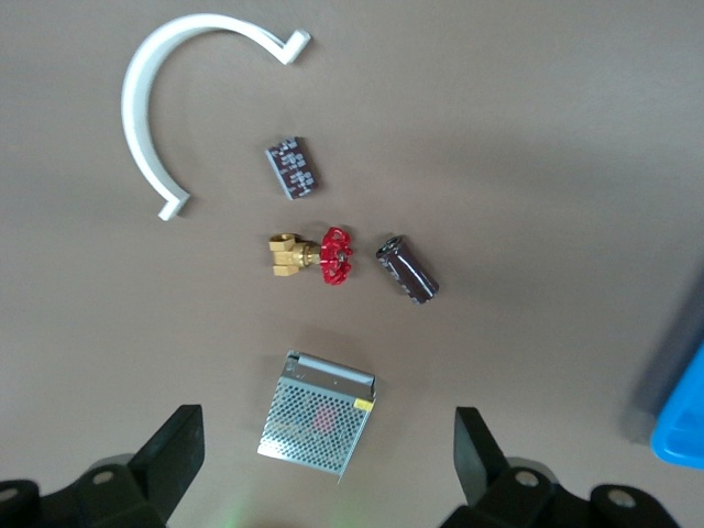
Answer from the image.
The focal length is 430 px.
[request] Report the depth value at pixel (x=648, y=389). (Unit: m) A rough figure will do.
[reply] Around 0.45 meters
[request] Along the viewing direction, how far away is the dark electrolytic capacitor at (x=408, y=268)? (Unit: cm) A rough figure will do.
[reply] Around 38 centimeters
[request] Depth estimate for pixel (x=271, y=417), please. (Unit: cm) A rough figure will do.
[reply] Around 45 centimeters
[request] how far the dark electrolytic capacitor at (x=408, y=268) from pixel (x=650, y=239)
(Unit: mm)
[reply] Around 223 millimeters
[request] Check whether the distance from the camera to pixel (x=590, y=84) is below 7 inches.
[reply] No
